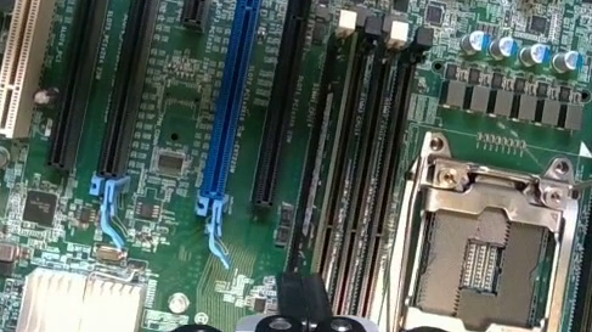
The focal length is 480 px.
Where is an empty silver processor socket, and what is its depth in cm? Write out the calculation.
Position in the image: (483, 254)
Edges: (395, 233), (570, 261)
Span in the image = √((570 − 395)² + (261 − 233)²) = 177 px
True span ≈ 7.8 cm
Distance = focal length × true span / span in the image = 480 × 7.8 / 177 = 21.2 cm
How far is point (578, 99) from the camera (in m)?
0.204
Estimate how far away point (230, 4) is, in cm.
19.8
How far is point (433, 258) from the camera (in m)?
0.197
